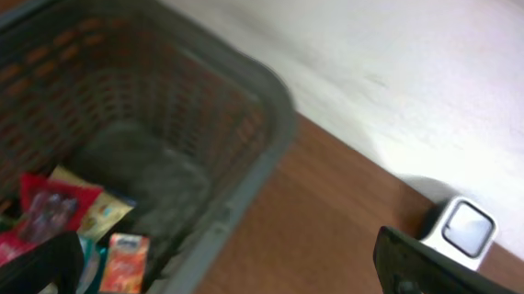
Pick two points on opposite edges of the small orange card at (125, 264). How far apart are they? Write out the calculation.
Actual size ≈ 5.2 cm
Edges: (106, 261), (144, 268)
Size in the image = √((144 - 106)² + (268 - 261)²) = 39 px
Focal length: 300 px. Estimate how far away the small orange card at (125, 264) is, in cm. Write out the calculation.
Depth = focal length · actual size / size in the image = 300 · 5.2 / 39 = 40.0 cm
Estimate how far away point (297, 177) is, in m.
0.597
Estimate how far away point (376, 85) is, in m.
0.528
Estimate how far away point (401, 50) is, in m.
0.460
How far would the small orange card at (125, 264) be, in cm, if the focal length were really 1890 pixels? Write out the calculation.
Depth = focal length · actual size / size in the image = 1890 · 5.2 / 39 = 252.0 cm
